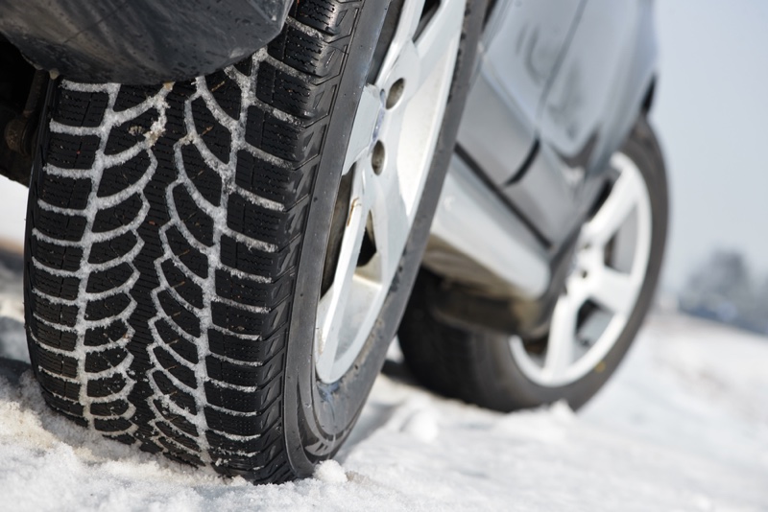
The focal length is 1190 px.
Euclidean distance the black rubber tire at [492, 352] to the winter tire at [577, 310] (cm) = 23
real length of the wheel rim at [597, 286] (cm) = 44
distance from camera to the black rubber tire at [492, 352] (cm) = 216
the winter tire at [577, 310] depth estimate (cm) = 229
